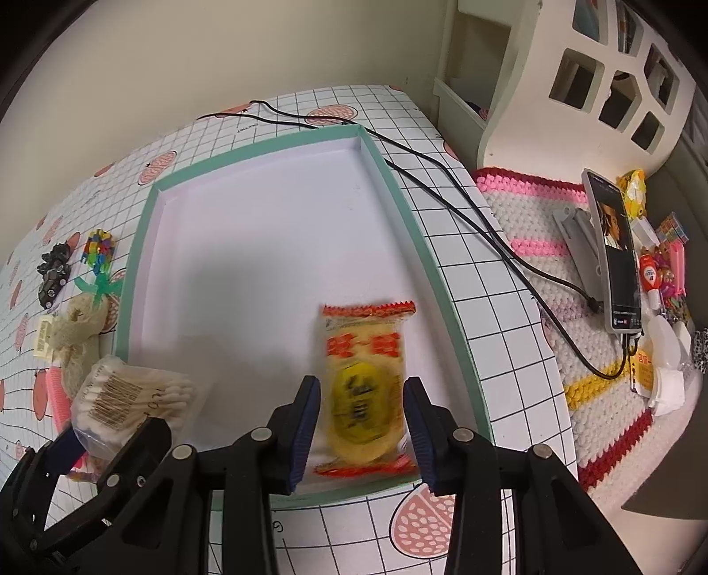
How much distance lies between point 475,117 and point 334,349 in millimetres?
369

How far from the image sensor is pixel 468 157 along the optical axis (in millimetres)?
358

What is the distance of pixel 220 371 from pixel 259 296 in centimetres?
6.0

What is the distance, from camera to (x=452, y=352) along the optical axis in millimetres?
156

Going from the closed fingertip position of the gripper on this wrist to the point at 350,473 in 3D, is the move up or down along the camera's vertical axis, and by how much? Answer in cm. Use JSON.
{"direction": "down", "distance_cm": 4.8}

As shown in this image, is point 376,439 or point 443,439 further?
point 376,439

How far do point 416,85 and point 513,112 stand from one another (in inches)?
12.84

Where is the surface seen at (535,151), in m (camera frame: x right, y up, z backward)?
(0.200, 0.180, -0.220)

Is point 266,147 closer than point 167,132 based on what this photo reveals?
Yes

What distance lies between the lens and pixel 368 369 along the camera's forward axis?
136 mm

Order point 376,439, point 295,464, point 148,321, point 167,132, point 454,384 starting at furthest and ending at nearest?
point 167,132 → point 148,321 → point 454,384 → point 376,439 → point 295,464

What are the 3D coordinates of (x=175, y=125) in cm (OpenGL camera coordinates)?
(-32.7, 33.4, -31.9)

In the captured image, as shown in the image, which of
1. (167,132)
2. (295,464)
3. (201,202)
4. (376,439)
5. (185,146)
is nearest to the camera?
(295,464)

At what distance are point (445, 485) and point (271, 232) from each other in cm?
20.8

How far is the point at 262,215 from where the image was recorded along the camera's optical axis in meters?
0.22

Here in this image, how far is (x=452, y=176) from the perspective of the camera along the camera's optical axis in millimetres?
238

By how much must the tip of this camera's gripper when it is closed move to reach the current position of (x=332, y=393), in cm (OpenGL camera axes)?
(-1.4, -0.5, -0.2)

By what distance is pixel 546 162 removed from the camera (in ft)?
0.77

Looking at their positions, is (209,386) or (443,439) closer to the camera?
(443,439)

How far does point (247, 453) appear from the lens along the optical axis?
66mm

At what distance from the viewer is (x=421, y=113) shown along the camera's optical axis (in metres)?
0.30

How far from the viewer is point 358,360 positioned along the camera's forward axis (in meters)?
0.14

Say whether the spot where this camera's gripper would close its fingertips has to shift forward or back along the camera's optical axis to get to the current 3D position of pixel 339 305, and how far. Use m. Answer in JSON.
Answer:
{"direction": "forward", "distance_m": 0.054}

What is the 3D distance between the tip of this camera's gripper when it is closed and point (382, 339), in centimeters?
2.9

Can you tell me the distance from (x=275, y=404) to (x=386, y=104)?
39.7 centimetres

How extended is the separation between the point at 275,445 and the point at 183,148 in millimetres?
418

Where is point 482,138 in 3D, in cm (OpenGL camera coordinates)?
(13.1, 18.2, -22.2)
